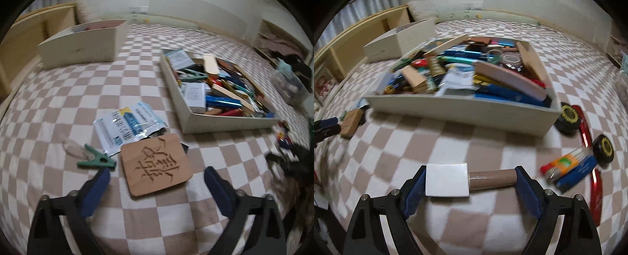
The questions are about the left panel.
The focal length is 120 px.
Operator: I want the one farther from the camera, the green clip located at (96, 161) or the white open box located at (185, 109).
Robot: white open box
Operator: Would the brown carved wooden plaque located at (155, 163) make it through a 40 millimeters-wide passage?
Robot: no
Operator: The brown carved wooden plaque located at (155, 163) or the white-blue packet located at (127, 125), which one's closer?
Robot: brown carved wooden plaque
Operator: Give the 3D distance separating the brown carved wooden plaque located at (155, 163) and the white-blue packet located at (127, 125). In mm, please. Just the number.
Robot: 69
